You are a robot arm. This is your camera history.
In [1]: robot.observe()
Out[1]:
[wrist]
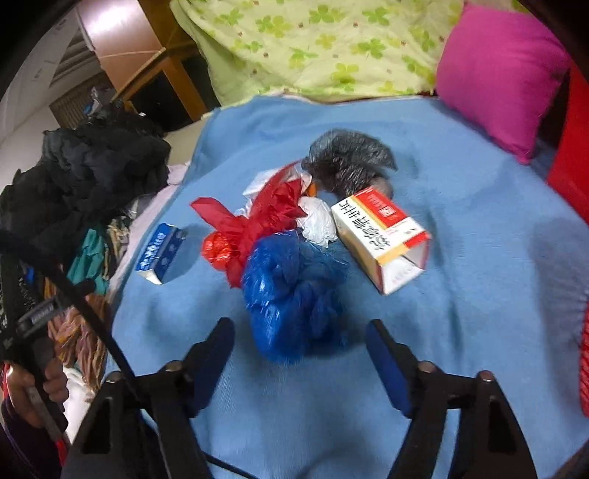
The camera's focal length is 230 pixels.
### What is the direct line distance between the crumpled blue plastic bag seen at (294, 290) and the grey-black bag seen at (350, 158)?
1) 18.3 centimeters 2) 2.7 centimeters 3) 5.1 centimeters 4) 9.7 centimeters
1

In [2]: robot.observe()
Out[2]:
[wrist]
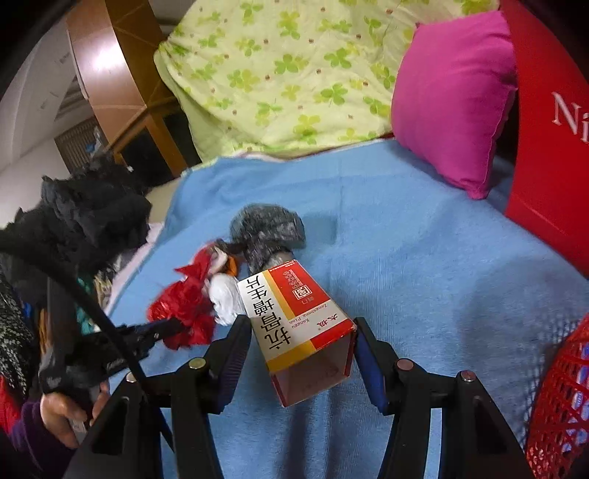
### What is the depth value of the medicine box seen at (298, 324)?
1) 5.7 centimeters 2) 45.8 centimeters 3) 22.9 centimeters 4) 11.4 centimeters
4

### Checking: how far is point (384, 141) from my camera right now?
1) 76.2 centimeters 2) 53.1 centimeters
2

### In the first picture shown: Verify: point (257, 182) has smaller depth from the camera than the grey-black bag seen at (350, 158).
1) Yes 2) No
2

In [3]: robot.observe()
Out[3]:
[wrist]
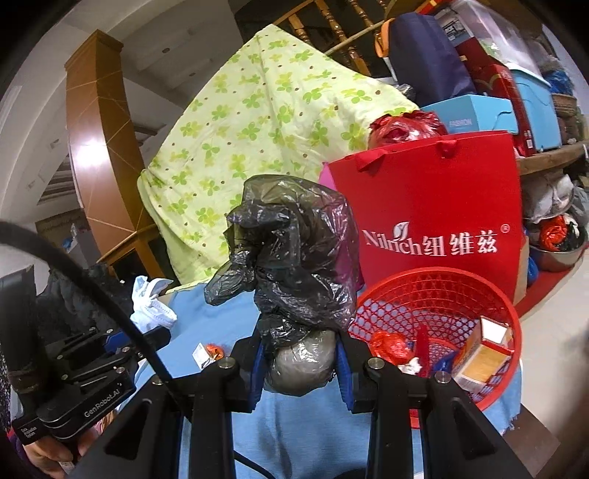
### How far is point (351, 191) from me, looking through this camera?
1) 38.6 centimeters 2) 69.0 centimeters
1

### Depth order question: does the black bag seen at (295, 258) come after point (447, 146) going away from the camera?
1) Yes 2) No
2

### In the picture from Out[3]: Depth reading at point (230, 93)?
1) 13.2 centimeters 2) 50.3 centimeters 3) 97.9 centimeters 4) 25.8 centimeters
3

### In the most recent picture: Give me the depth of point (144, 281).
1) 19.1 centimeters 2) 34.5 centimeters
1

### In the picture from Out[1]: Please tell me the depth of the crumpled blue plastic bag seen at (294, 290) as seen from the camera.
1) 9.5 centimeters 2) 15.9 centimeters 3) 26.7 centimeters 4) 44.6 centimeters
2

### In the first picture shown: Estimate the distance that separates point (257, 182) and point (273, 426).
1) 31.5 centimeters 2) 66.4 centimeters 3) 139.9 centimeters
1

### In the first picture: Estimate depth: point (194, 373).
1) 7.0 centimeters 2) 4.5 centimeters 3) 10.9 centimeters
1

